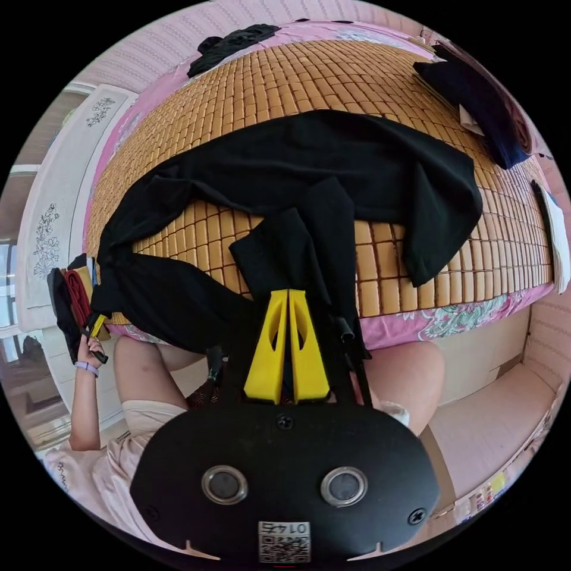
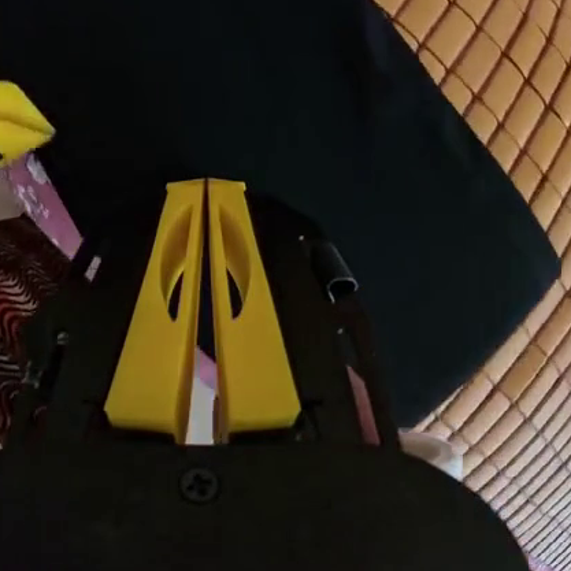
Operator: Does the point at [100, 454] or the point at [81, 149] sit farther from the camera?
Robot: The point at [81, 149]
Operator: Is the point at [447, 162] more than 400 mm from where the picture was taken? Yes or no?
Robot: No
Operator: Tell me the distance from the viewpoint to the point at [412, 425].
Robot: 257 mm
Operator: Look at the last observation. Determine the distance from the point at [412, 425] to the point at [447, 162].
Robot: 170 mm
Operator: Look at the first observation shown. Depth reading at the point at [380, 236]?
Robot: 165 mm
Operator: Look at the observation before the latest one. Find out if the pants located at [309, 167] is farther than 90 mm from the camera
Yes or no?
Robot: Yes
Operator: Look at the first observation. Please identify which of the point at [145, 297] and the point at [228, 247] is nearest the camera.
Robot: The point at [228, 247]
